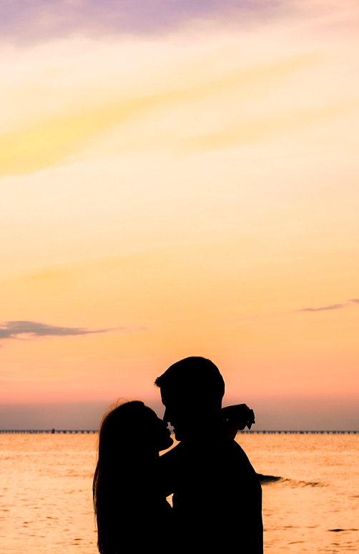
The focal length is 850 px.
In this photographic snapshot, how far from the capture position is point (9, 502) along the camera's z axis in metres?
32.0

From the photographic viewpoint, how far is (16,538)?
20.5 m

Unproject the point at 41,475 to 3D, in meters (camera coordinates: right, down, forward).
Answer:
(-9.12, 13.14, 54.45)

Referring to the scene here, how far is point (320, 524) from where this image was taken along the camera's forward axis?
25093 millimetres

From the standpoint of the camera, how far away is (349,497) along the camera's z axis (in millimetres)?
35896

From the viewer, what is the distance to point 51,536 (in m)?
21.1

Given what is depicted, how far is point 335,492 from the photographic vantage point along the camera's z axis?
39000mm

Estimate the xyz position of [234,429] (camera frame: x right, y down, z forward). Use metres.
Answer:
(0.27, 0.75, 4.08)

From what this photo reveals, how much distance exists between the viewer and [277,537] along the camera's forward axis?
2178cm

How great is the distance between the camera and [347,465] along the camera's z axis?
70.8m

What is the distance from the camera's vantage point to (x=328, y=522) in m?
25.7

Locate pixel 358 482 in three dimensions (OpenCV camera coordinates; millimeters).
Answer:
(10246, 11715, 47542)
